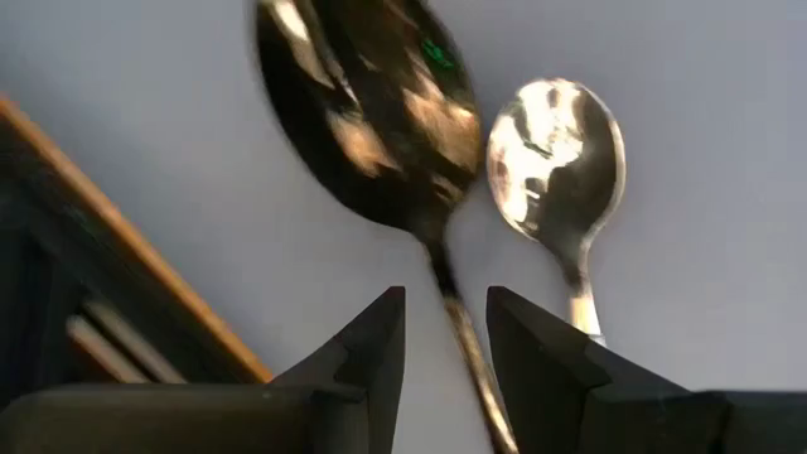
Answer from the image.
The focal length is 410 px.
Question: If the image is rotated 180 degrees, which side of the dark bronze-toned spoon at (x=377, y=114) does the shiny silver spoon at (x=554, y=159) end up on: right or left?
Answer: left

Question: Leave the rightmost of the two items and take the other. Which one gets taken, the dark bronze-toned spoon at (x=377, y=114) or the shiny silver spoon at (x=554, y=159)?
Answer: the dark bronze-toned spoon

